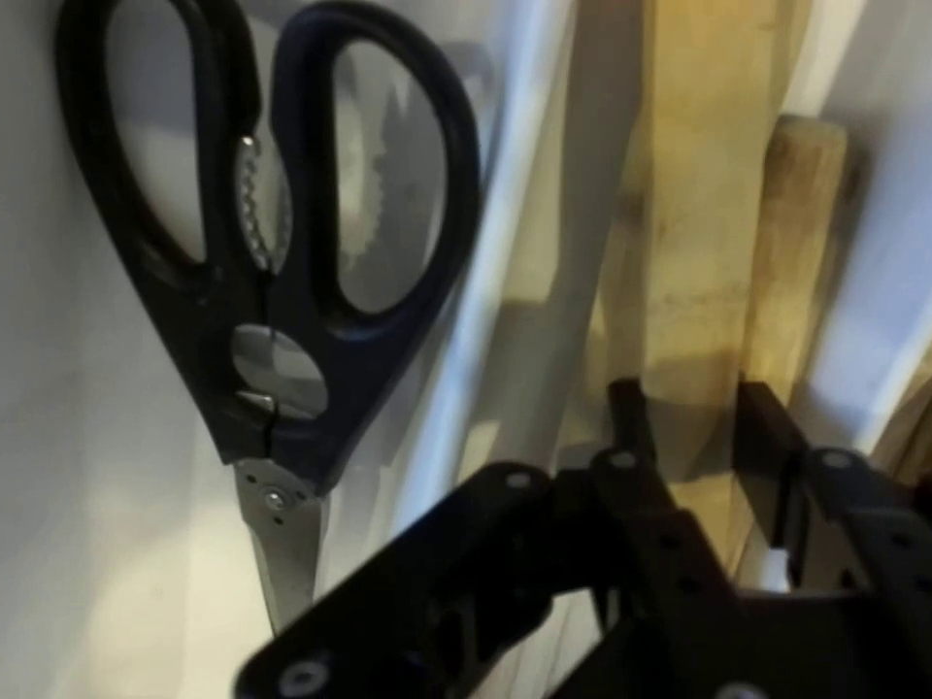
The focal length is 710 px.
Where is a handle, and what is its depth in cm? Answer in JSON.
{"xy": [359, 343], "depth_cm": 14.7}
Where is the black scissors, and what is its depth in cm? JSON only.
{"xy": [238, 289], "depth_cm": 14.8}
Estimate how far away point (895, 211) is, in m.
0.154
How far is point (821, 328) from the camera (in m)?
0.170
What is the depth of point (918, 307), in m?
0.147
